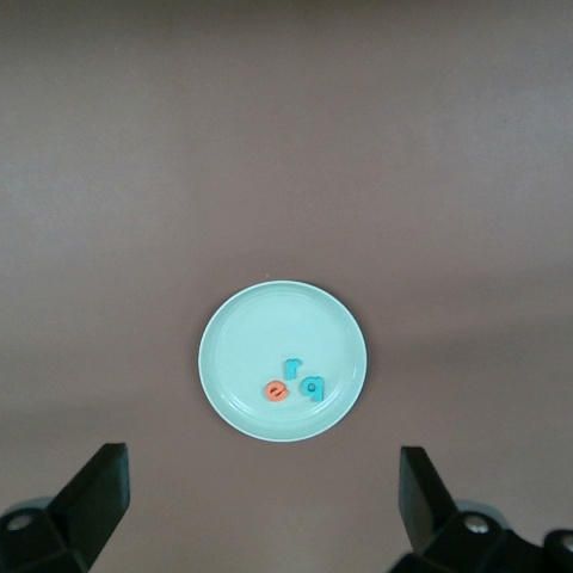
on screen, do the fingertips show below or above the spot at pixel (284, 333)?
In the photo, the fingertips are below the spot at pixel (284, 333).
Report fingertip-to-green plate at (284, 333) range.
Looks like 15.7 inches.
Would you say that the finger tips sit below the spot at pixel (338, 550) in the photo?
No.
